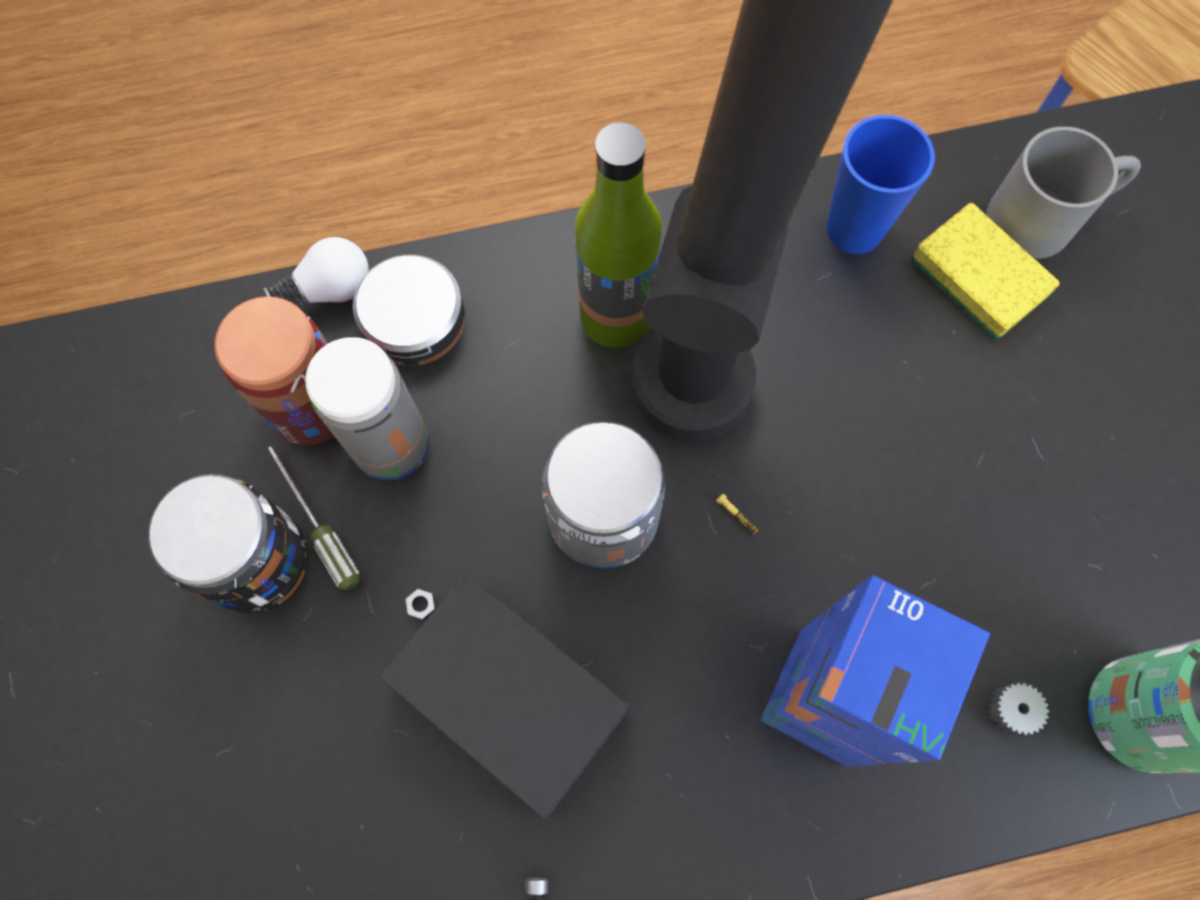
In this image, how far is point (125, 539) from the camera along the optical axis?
2.504ft

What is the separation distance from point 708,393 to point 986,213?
0.31 m

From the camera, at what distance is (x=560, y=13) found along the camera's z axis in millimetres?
2056

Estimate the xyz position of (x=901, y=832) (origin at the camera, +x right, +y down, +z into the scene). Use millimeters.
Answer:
(209, 265, 695)

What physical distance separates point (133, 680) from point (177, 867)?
13.5 cm

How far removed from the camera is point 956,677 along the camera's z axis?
0.52m

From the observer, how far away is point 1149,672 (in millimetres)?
645

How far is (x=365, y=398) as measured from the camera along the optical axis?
0.65 meters

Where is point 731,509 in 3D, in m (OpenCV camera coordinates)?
(0.100, 0.045, 0.762)

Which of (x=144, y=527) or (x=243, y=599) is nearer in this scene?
(x=243, y=599)

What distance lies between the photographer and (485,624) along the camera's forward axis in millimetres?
684

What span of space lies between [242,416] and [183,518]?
15.2 cm

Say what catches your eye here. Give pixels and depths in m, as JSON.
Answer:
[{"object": "bottle", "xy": [617, 241], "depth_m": 0.665}, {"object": "bulb", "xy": [325, 274], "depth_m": 0.782}]

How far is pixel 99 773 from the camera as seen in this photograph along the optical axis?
0.71 metres

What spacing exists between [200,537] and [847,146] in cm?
53.6

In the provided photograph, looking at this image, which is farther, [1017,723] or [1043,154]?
[1043,154]

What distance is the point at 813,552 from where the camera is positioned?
0.76 metres
